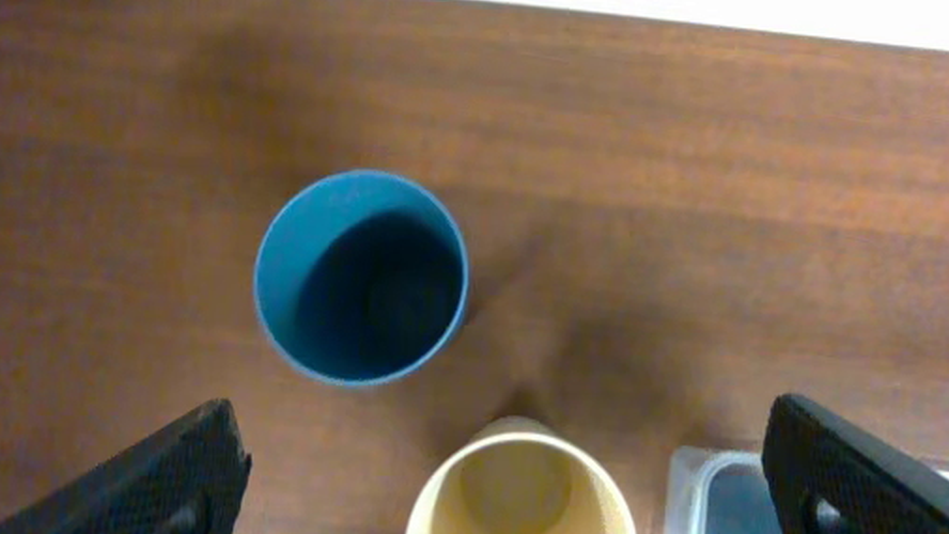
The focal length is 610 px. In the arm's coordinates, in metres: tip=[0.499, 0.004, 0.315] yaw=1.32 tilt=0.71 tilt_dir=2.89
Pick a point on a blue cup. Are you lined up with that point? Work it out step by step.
Blue cup: pixel (361, 266)
Going straight down, the gripper lands at: (506, 384)
Gap right in the picture ≈ -0.093 m
Gap up in the picture ≈ 0.071 m
Picture right, in the arm's axes = (cos(yaw), sin(yaw)) = (cos(1.32), sin(1.32)) = (0.248, 0.969)
Picture up, in the arm's axes = (-sin(yaw), cos(yaw)) = (-0.969, 0.248)
Move = gap right · picture right + gap up · picture up = -0.093 · (0.248, 0.969) + 0.071 · (-0.969, 0.248) = (-0.092, -0.073) m
Goal = tip + move = (0.499, 0.004) + (-0.092, -0.073) = (0.407, -0.069) m
Distance to move = √((-0.092)² + (-0.073)²) = 0.117 m
Lined up (within 0.02 m)? 0.117 ≥ 0.02, so no
